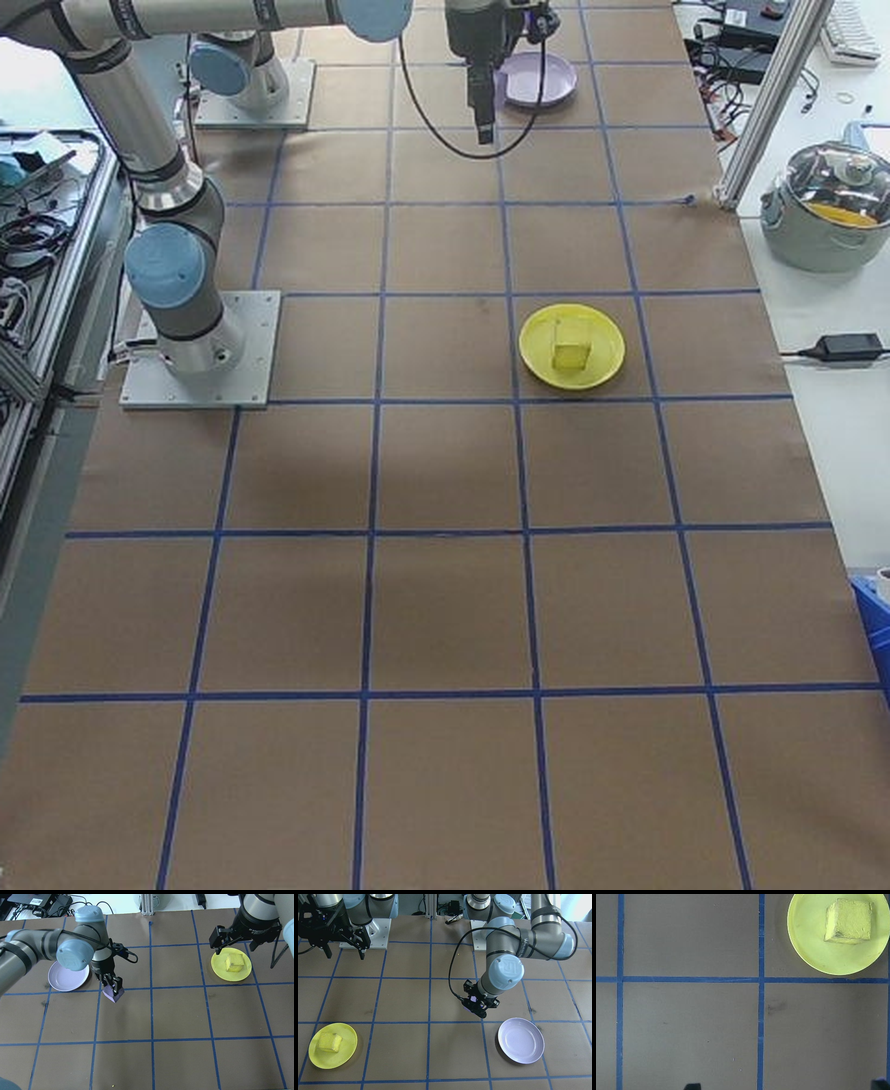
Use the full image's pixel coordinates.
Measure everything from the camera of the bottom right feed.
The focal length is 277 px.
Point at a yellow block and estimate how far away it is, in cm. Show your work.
Location: (849, 921)
Edge pixels: (826, 919), (871, 923)
Apparent size = √((871 − 826)² + (923 − 919)²) = 45 px
Actual size ≈ 7.4 cm
Distance = focal length × actual size / apparent size = 277 × 7.4 / 45 = 45.6 cm
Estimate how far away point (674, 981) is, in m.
0.481
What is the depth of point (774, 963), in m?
0.492
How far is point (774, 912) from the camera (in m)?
0.490
